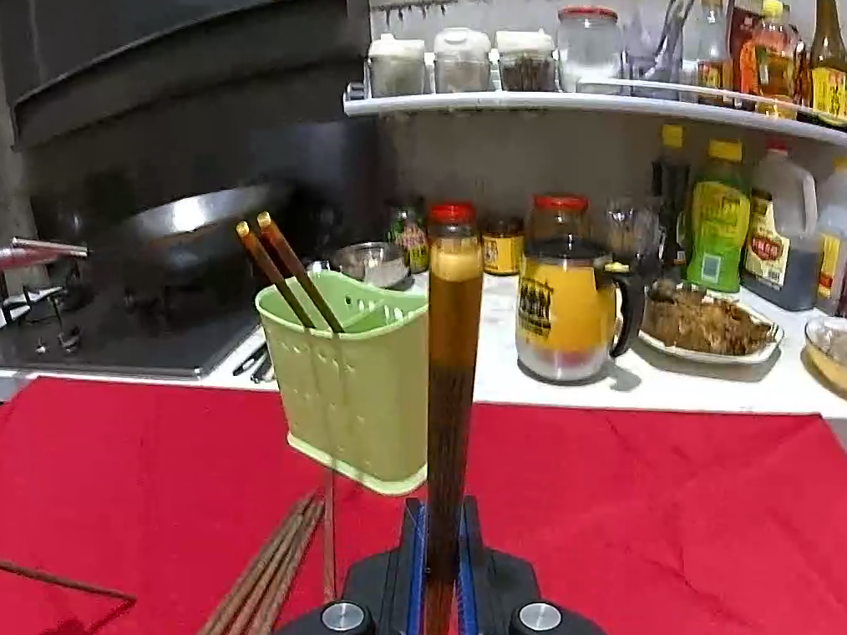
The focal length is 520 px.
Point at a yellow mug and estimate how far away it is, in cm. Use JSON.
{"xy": [572, 283], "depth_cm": 45.6}
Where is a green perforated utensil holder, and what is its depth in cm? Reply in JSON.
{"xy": [354, 388], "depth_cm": 34.9}
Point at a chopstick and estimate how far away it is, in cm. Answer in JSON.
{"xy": [280, 283], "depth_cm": 30.2}
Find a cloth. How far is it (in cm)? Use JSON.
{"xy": [739, 535], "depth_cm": 31.4}
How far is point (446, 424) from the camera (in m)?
0.073
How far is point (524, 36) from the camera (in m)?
0.578
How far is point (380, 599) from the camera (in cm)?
8.1
